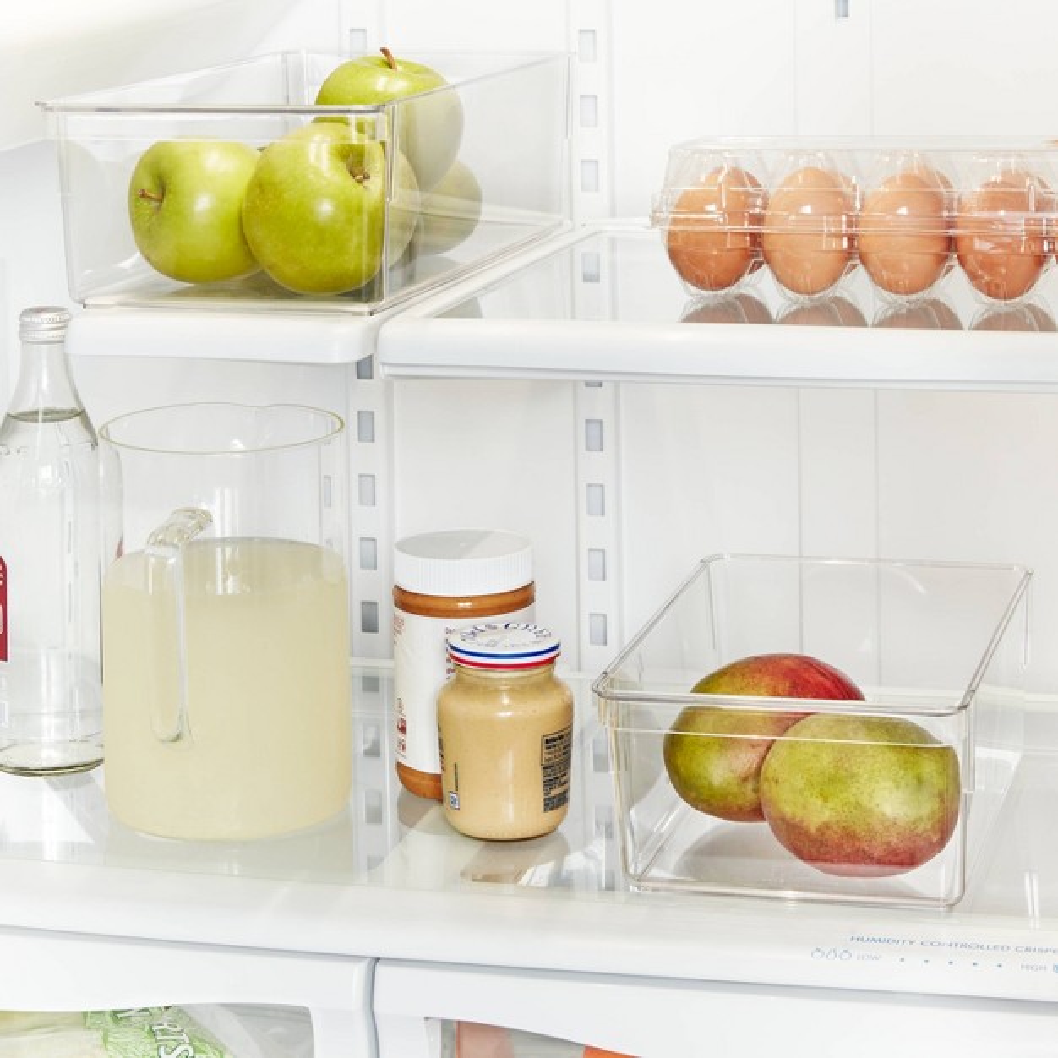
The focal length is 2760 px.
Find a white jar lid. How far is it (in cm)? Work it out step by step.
Position in the image: (463, 563)
Edges: (394, 565), (531, 560)
Span in pixels = √((531 − 394)² + (565 − 560)²) = 137 px
Real span ≈ 6.8 cm
Depth = focal length × real span / span in pixels = 2760 × 6.8 / 137 = 137.0 cm
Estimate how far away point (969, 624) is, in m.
1.465
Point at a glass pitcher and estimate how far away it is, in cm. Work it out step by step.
Position in the image: (225, 621)
Edges: (225, 404), (225, 837)
Span in pixels = 837 − 404 = 433 px
Real span ≈ 20.6 cm
Depth = focal length × real span / span in pixels = 2760 × 20.6 / 433 = 131.3 cm
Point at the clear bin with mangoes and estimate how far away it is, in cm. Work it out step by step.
Position in the image: (820, 727)
Edges: (614, 781), (1023, 673)
Span in pixels = √((1023 − 614)² + (781 − 673)²) = 423 px
Real span ≈ 19.7 cm
Depth = focal length × real span / span in pixels = 2760 × 19.7 / 423 = 128.5 cm
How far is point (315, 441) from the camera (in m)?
1.321
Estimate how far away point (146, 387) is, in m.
1.627
